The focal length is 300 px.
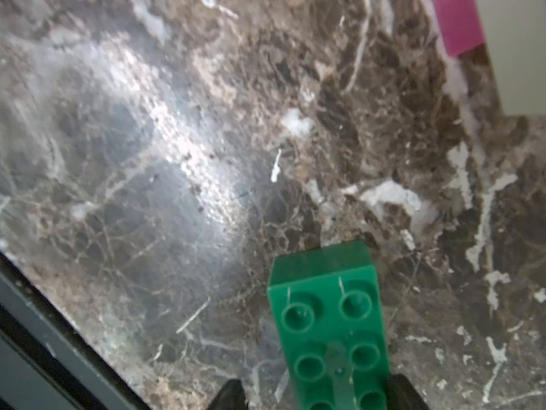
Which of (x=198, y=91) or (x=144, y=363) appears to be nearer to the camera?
(x=198, y=91)

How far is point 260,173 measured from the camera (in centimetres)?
9.6

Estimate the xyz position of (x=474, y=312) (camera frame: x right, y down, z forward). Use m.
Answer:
(0.075, 0.037, 0.100)

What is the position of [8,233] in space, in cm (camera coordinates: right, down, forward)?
(-8.4, 0.9, 11.0)

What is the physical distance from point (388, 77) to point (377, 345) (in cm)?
7.3

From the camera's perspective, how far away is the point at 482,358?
10.4 centimetres

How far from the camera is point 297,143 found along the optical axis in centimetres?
9.3

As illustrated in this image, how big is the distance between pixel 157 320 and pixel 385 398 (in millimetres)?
82

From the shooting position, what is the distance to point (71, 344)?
117mm

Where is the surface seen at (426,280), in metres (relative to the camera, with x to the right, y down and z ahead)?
(0.055, 0.025, 0.099)

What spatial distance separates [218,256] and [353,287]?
1.86 inches

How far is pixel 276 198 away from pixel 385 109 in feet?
0.138

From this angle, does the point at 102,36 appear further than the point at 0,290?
No

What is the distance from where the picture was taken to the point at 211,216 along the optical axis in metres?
0.101

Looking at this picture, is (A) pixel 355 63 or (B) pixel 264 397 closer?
(A) pixel 355 63

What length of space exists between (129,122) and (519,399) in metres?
0.173

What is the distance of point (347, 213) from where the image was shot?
0.096 m

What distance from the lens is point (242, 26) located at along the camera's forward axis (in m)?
0.087

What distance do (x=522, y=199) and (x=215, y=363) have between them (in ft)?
0.399

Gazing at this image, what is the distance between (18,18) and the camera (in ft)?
0.307

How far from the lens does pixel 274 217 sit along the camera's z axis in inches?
3.90
